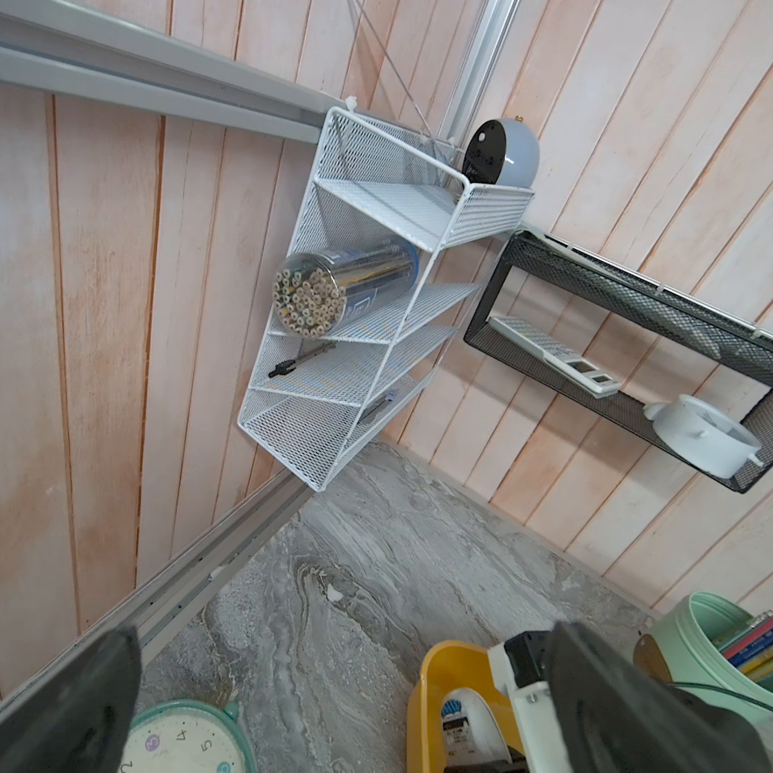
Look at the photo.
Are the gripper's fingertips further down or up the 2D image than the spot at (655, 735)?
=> up
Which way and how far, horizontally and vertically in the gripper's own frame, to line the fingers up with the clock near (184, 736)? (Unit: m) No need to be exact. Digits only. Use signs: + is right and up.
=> -0.12, -0.29
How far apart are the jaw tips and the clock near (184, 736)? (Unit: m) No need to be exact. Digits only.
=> 0.33
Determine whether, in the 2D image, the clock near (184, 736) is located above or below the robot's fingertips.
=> below
